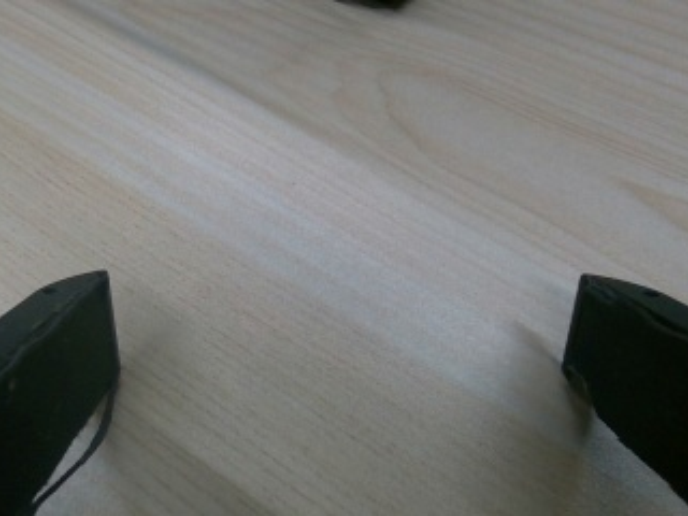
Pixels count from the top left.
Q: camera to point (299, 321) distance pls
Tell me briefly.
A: Along the camera's viewing axis, point (299, 321) is 10.2 cm out.
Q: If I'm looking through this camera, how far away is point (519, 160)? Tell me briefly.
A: The camera depth at point (519, 160) is 12.8 cm.
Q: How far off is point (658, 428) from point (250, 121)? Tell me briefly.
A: The estimated distance from point (658, 428) to point (250, 121) is 10.9 cm.
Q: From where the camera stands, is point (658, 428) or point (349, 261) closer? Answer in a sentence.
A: Of point (658, 428) and point (349, 261), the lower depth value goes to point (658, 428).
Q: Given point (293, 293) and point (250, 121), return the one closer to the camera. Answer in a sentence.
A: Weighing point (293, 293) against point (250, 121) for camera distance, the nearer is point (293, 293).
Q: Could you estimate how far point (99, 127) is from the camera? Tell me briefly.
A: Point (99, 127) has a depth from the camera of 12.2 cm.
